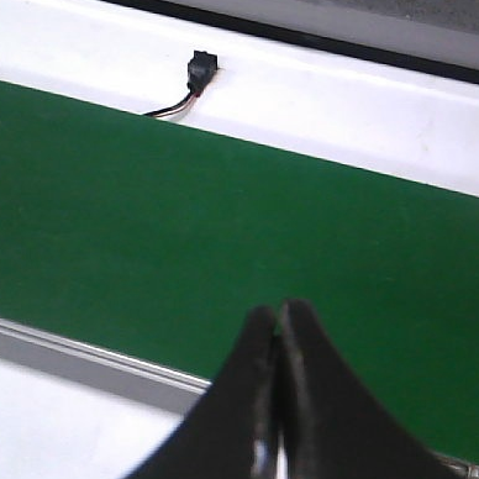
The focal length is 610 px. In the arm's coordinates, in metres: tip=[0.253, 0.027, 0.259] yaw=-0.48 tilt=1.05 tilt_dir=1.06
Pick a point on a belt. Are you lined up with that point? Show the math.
Belt: pixel (254, 237)
Where the gripper would land if lowered vertically: below the picture
Gap right in the picture ≈ -0.010 m
Gap up in the picture ≈ 0.143 m
Picture right, in the arm's axes = (cos(yaw), sin(yaw)) = (cos(-0.48), sin(-0.48)) = (0.887, -0.462)
Picture up, in the arm's axes = (-sin(yaw), cos(yaw)) = (0.462, 0.887)
Move = gap right × picture right + gap up × picture up = -0.010 × (0.887, -0.462) + 0.143 × (0.462, 0.887) = (0.057, 0.131) m
Goal = tip + move = (0.253, 0.027) + (0.057, 0.131) = (0.310, 0.158) m
Length of the move = √(0.057² + 0.131²) = 0.143 m
Lined up (within 0.02 m)? 0.143 ≥ 0.02, so no
